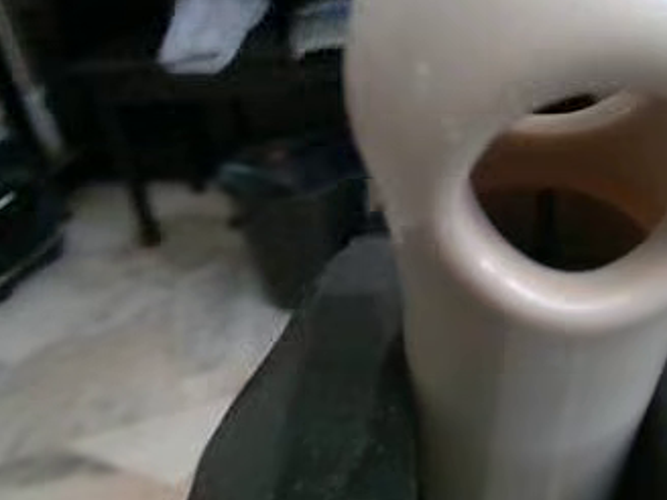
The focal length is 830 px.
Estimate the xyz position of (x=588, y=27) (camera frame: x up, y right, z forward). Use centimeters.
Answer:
(1.7, 2.0, 6.1)

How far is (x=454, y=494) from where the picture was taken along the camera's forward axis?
72mm

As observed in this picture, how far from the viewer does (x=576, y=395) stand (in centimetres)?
6.1

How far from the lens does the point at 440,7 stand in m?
0.07

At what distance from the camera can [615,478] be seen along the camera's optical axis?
0.234 feet

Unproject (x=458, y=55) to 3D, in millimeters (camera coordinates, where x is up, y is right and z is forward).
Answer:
(16, 10, 65)

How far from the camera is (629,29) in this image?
6.1 cm

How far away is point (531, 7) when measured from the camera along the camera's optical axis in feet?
0.20

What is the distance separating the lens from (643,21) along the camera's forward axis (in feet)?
0.20

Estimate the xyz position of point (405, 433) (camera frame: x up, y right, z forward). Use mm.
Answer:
(-14, 6, 65)

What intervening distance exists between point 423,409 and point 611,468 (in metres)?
0.02

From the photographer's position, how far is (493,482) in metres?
0.07

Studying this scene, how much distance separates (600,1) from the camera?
0.06 metres
